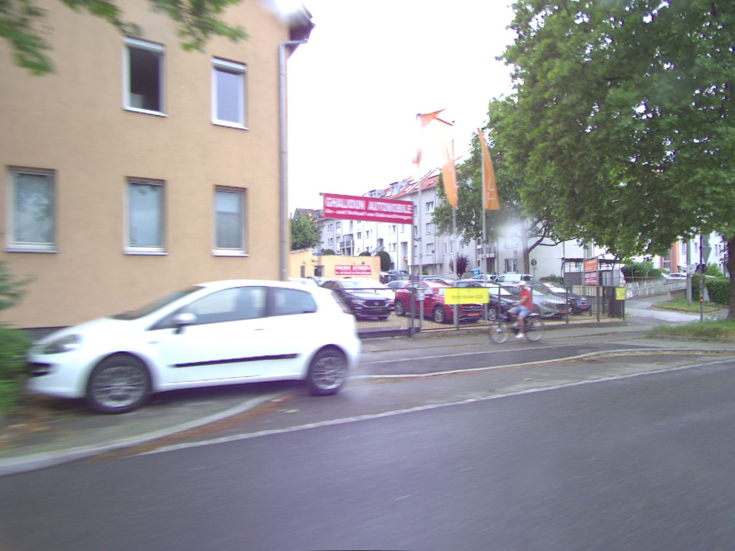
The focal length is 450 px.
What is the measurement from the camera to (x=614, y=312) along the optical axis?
21.6 m

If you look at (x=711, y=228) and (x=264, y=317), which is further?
(x=711, y=228)

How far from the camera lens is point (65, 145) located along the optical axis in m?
9.26

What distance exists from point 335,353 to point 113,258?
20.4ft

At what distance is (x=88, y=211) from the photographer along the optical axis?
371 inches

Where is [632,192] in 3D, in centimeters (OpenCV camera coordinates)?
(815, -246, 1401)

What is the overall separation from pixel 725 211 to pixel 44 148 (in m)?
16.0

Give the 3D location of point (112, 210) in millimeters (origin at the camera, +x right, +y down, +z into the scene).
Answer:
(-5463, -1338, 9626)

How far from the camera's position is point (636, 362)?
8434mm

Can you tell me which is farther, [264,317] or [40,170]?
[40,170]

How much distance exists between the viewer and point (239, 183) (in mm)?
11054

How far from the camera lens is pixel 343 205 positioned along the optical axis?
12.6 meters

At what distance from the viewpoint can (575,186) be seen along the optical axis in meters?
16.7

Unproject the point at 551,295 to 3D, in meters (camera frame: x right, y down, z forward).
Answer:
(7.02, 0.72, 17.36)

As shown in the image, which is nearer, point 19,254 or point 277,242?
point 19,254

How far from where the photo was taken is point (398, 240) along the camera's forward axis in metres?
66.2

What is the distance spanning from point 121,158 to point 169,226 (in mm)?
1663

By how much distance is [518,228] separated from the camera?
4008 centimetres

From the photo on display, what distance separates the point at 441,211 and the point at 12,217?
35392 millimetres

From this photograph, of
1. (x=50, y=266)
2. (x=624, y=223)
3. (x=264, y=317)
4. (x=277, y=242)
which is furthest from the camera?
(x=624, y=223)

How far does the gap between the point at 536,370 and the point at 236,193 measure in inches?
314

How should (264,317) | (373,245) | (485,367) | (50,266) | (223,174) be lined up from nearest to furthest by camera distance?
1. (264,317)
2. (485,367)
3. (50,266)
4. (223,174)
5. (373,245)

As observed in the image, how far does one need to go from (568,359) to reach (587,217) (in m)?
10.5
